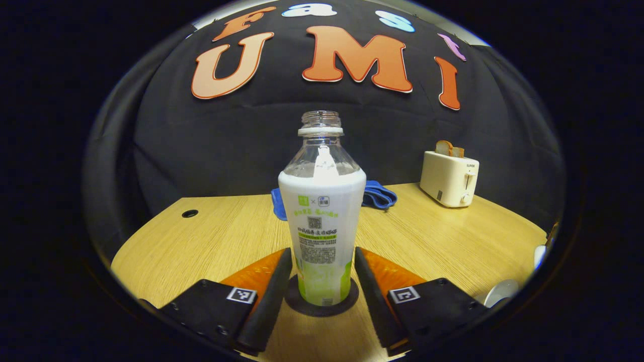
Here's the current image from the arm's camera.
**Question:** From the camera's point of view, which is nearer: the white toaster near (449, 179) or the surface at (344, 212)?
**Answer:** The surface at (344, 212)

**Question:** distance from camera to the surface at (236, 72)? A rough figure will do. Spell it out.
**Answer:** Thirty-two centimetres

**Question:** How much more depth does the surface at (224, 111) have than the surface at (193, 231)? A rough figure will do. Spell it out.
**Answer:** Eleven centimetres

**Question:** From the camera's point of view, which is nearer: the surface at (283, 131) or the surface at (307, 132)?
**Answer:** The surface at (307, 132)

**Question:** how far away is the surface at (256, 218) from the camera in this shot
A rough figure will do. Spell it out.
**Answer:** Thirty-five centimetres

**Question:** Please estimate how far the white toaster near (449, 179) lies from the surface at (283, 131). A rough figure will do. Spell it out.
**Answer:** Fifty-one centimetres

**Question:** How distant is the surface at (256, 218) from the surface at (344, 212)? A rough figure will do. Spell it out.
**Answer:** Thirty-one centimetres

